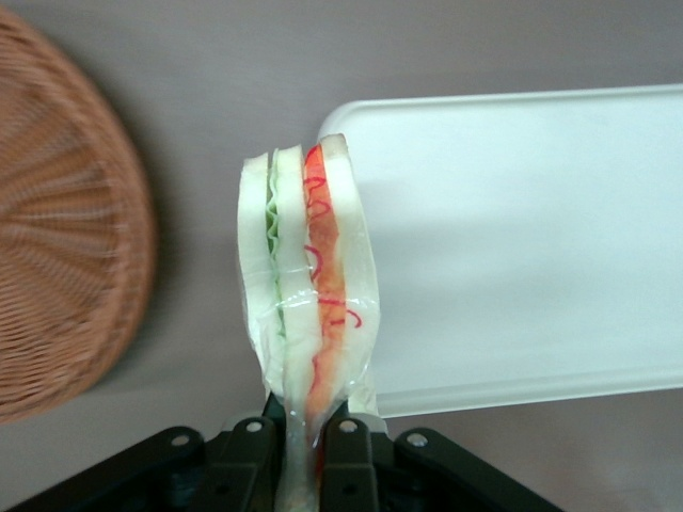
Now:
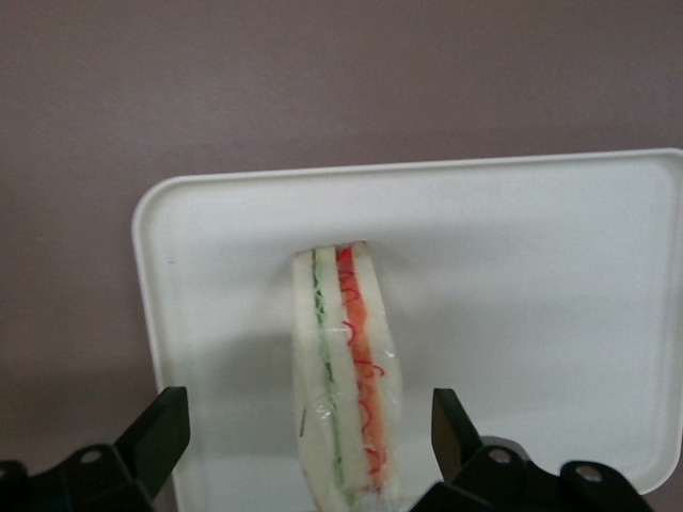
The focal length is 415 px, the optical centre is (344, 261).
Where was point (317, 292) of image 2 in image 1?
moved
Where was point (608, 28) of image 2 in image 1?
out of view
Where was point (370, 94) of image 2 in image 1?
[513, 35]
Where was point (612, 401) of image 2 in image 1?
out of view
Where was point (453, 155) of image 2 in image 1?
[576, 88]
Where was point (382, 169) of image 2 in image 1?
[521, 98]
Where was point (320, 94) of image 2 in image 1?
[473, 35]
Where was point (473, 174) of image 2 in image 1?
[592, 104]
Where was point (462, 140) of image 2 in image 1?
[585, 75]
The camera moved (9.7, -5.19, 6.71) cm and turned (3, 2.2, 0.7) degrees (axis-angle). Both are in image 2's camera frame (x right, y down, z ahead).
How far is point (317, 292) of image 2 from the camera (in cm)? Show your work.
Same point in image 1: it moved, so can't triangulate
Depth ≈ 23.9 cm
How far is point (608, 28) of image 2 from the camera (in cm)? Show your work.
Same point in image 1: out of view, so can't triangulate
Depth ≈ 26.4 cm
